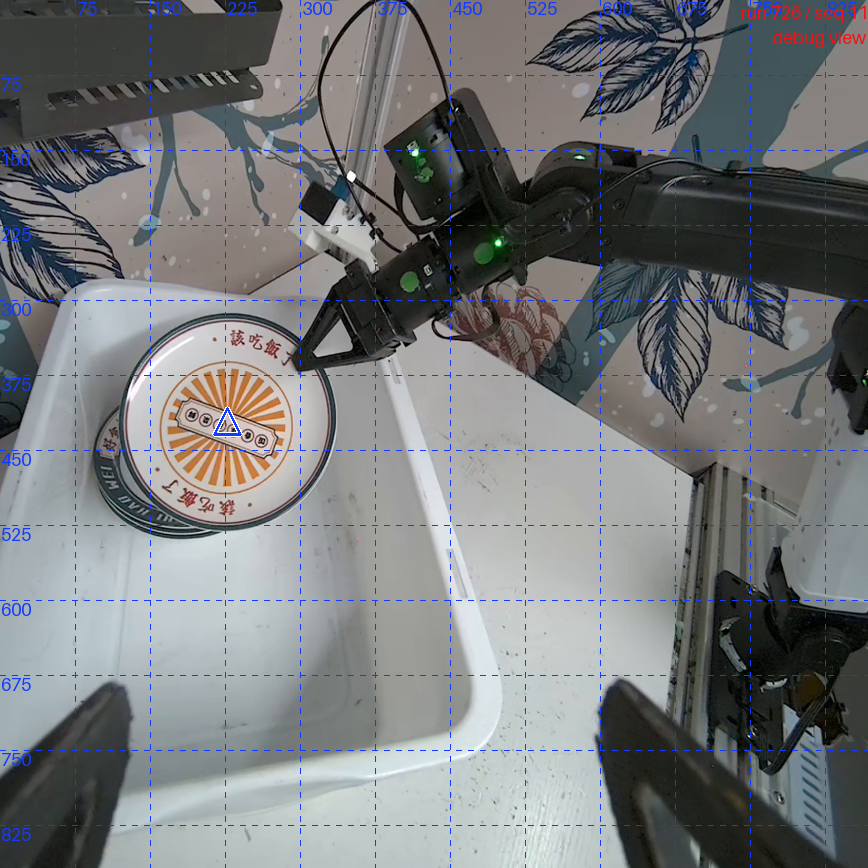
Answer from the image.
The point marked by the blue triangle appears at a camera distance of 428 millimetres.
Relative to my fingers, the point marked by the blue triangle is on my left.
